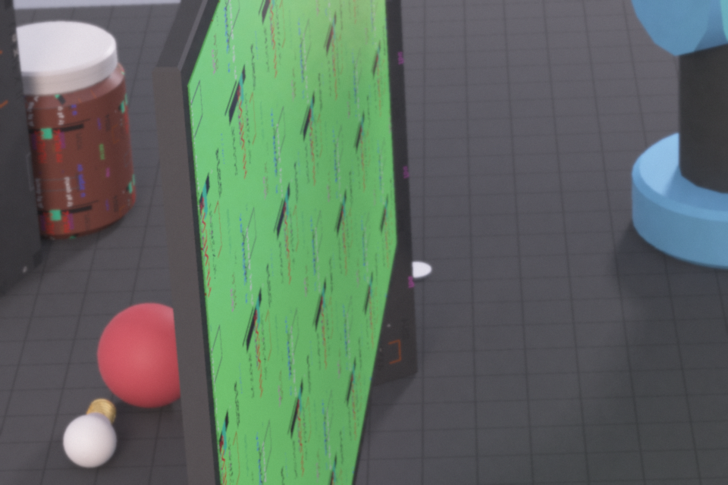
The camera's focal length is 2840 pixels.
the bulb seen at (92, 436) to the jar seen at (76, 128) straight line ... 0.3 m.
